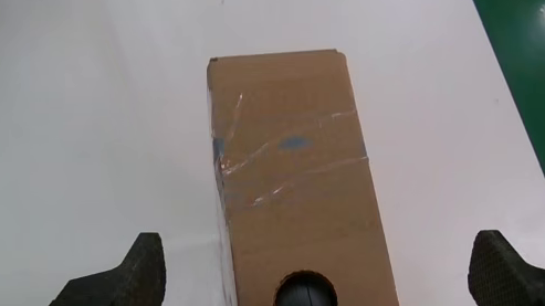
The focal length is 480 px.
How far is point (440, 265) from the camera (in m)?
0.386
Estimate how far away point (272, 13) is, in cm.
44.3
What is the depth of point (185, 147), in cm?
40.0
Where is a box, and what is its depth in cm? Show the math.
Pixel: (304, 251)
Opposite edges: (233, 262), (384, 245)
Size in pixels = sqrt((384 - 233)^2 + (262 - 245)^2) = 152 px
Real size ≈ 4.8 cm
Distance = focal length * real size / size in pixels = 480 * 4.8 / 152 = 15.2 cm
